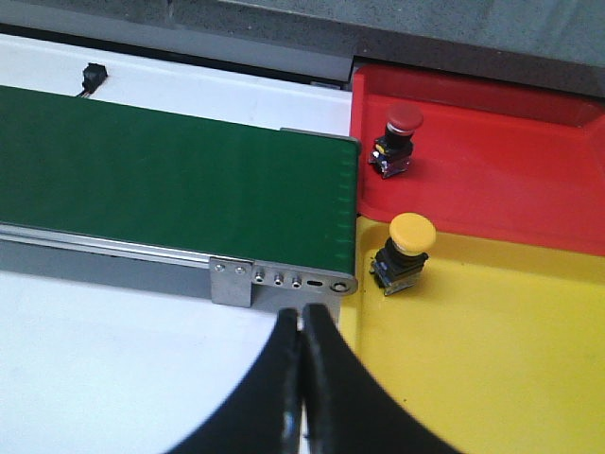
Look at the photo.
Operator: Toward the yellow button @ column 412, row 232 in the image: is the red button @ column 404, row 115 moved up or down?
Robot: down
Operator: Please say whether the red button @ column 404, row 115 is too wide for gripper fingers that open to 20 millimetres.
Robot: yes
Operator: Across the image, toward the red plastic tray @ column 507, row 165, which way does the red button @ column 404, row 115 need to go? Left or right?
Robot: right
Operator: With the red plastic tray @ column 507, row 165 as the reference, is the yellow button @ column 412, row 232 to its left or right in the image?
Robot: left
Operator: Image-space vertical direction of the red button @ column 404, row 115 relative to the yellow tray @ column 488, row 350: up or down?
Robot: up
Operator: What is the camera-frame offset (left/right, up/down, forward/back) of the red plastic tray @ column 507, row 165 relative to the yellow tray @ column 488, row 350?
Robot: 83 millimetres to the right; 171 millimetres up; 151 millimetres forward
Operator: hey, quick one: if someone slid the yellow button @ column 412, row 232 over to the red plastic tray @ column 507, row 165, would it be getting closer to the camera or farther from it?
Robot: farther
